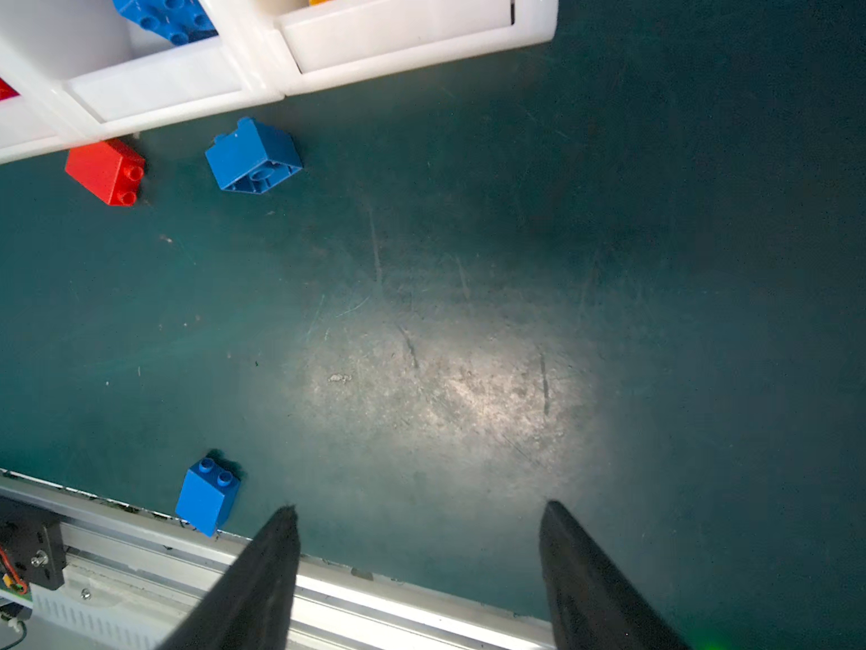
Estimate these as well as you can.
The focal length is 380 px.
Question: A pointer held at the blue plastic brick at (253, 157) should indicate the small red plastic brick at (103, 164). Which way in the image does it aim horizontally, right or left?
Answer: left

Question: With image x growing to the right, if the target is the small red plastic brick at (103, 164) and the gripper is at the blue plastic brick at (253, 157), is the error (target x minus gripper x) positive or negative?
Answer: negative

